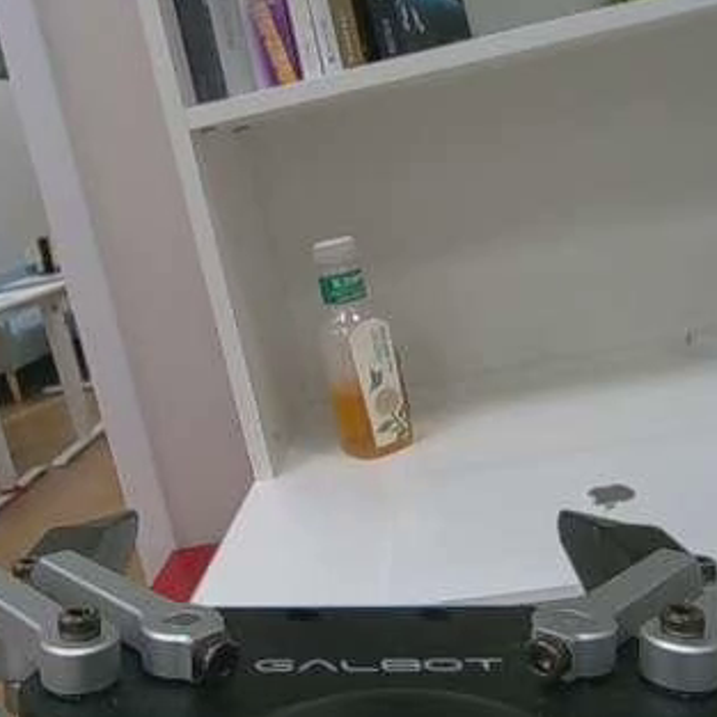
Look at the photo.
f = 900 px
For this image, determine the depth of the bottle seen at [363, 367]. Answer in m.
0.797 m.
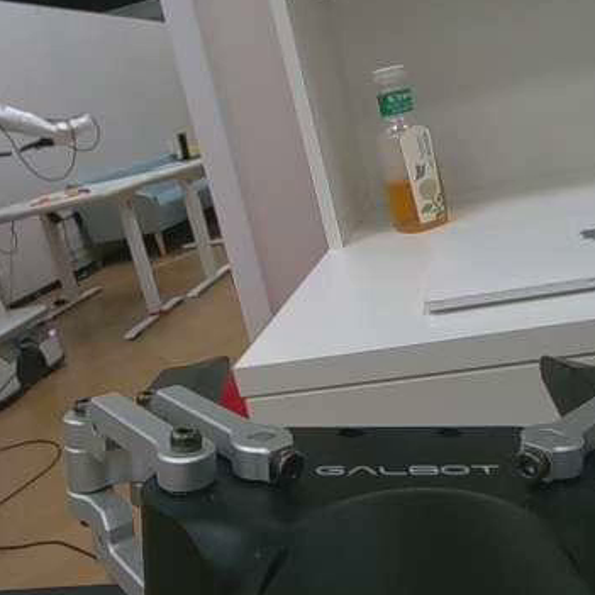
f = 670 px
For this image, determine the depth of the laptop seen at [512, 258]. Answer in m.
0.575 m.
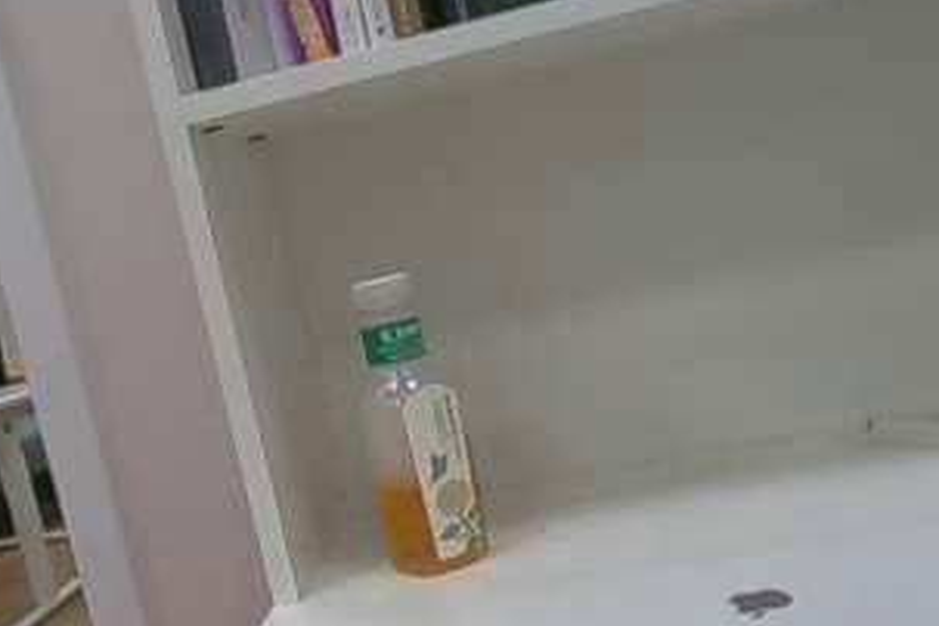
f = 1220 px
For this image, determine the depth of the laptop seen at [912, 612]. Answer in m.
0.548 m.
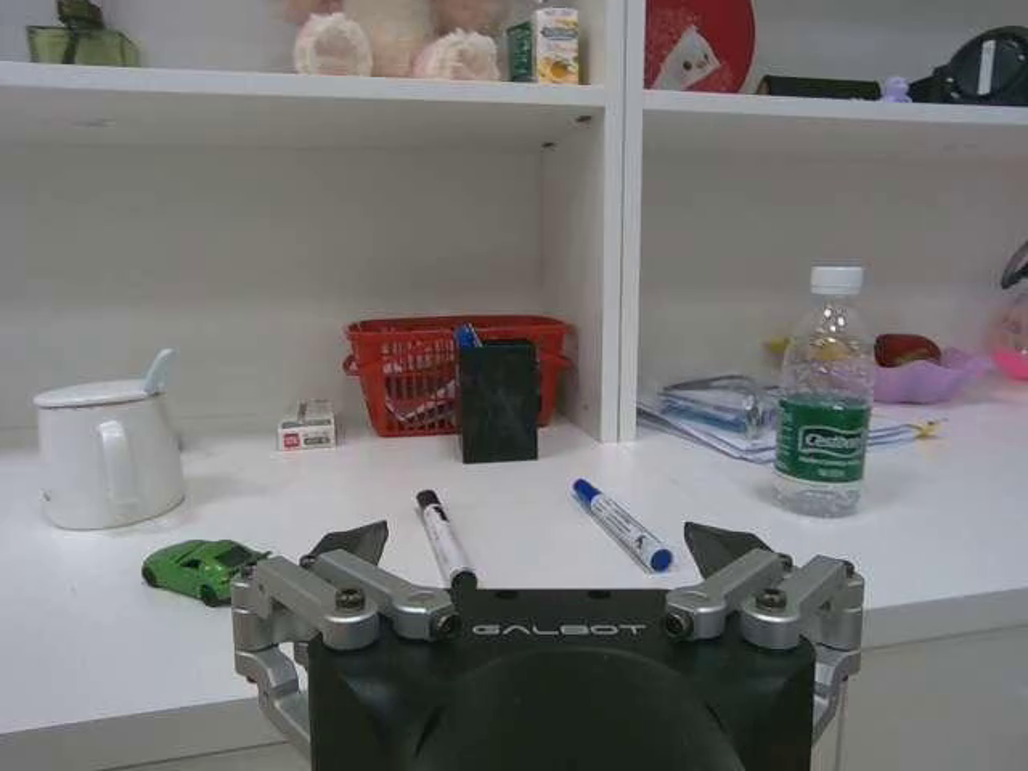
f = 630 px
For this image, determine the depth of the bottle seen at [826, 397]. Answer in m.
0.424 m.
